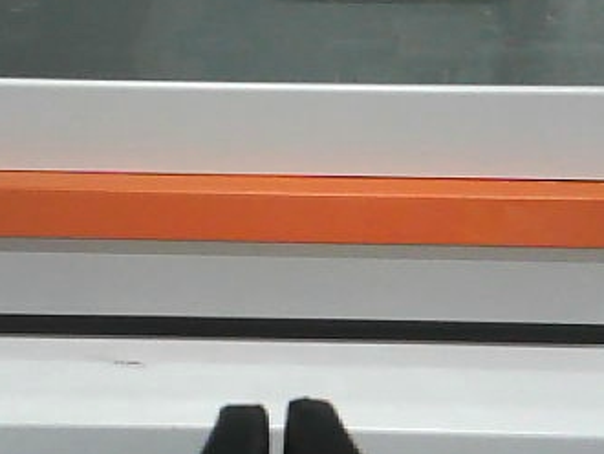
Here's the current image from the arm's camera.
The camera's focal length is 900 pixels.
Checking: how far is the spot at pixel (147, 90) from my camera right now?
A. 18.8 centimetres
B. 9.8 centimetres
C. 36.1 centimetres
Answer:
C.
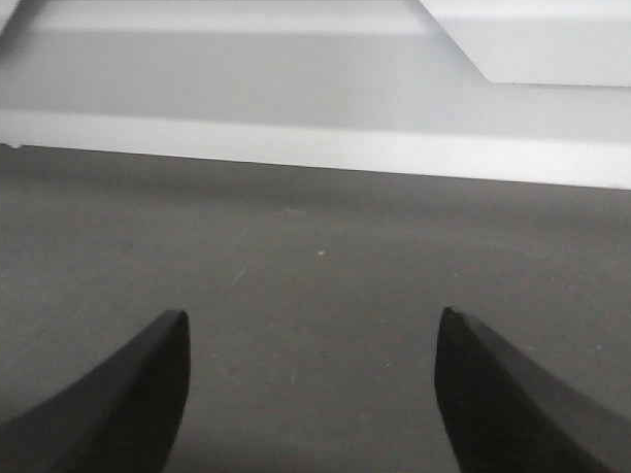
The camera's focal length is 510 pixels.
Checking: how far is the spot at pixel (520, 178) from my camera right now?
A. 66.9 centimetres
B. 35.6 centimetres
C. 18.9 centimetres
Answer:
A.
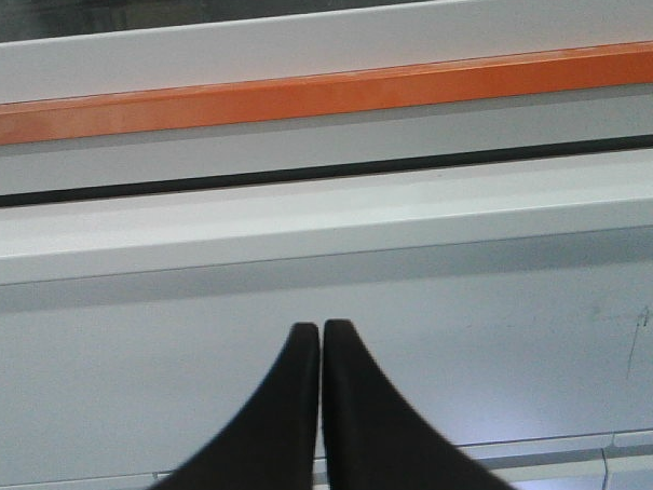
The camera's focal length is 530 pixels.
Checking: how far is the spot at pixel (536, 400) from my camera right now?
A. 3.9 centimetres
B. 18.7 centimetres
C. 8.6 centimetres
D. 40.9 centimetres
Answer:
D.
